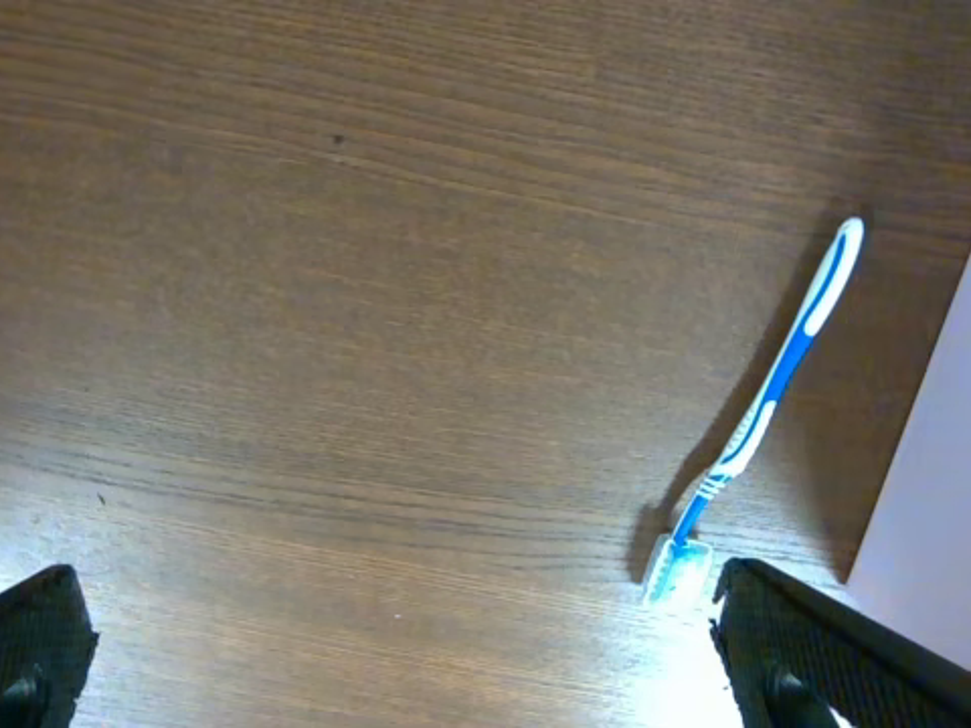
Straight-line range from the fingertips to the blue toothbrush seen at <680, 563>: 24 cm.
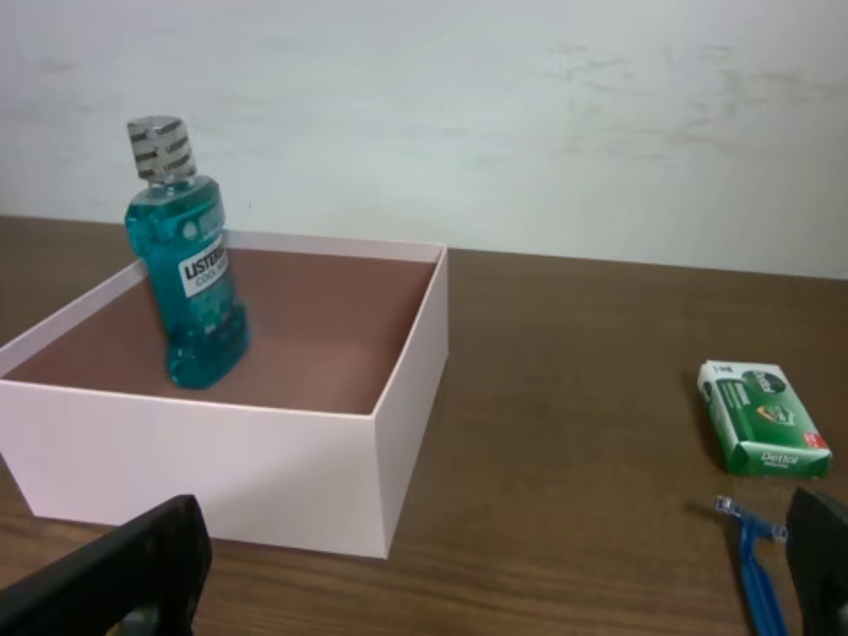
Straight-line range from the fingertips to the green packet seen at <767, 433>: 30 cm.
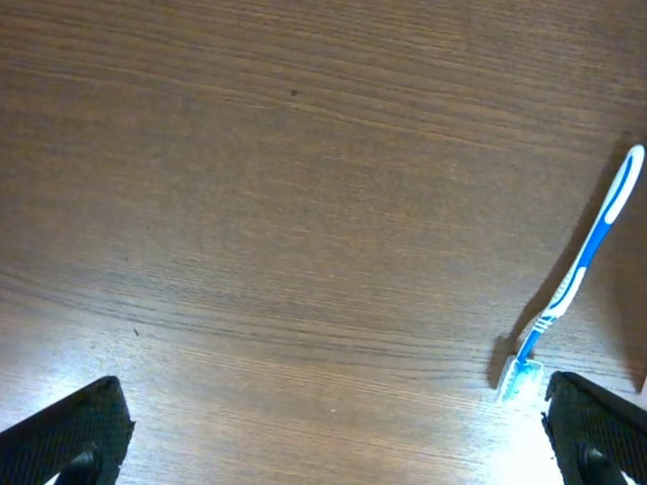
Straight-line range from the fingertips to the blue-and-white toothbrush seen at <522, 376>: 25 cm.
